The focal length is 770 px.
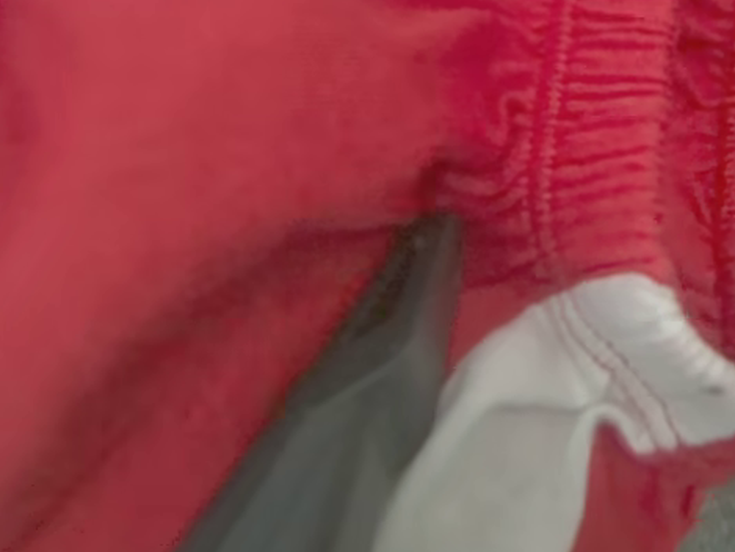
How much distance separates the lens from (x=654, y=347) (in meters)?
0.088

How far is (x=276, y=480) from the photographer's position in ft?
0.241

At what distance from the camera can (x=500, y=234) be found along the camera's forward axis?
0.099 metres

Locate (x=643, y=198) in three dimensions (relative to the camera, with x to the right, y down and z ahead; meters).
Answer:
(0.033, -0.009, 0.090)

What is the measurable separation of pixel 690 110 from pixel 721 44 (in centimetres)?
1.2

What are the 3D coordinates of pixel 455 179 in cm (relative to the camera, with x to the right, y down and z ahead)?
(1.1, -1.2, 9.9)

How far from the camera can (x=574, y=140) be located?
9.4 centimetres

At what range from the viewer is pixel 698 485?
98mm

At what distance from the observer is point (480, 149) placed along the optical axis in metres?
0.097

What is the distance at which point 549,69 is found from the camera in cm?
9.5

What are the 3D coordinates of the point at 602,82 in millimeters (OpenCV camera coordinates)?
(29, -25, 93)

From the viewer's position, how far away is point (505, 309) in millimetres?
99

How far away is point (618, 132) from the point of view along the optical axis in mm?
92
